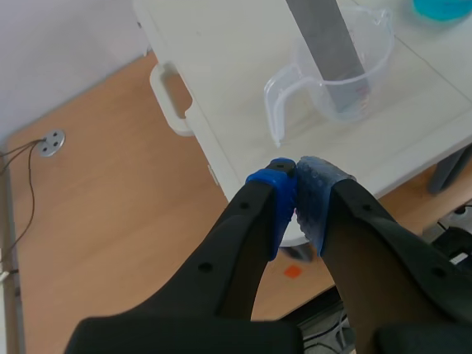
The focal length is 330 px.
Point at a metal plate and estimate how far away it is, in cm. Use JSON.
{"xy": [54, 139], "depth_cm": 76.9}
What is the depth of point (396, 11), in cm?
40.8
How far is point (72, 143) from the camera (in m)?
0.748
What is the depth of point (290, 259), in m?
0.515
